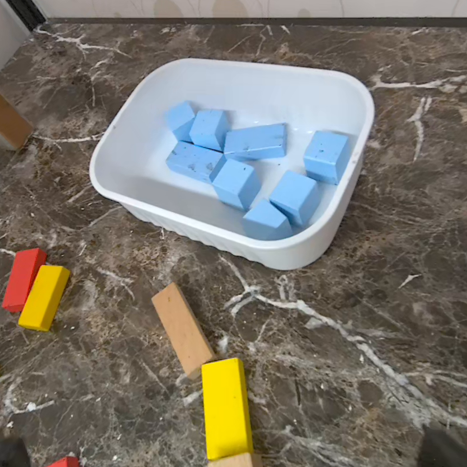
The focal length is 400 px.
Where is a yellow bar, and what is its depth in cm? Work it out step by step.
Location: (222, 374)
Opposite edges: (204, 411), (248, 406)
Size in the image = √((248 - 204)² + (411 - 406)²) = 44 px
Physical size ≈ 3.2 cm
Depth = focal length · physical size / size in the image = 400 · 3.2 / 44 = 29.1 cm
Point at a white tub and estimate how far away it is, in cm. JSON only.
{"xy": [304, 97], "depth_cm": 36.6}
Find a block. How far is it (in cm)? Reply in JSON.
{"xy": [42, 303], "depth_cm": 38.5}
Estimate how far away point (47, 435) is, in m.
0.333
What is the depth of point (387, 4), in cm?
45.6
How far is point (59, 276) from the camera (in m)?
0.397
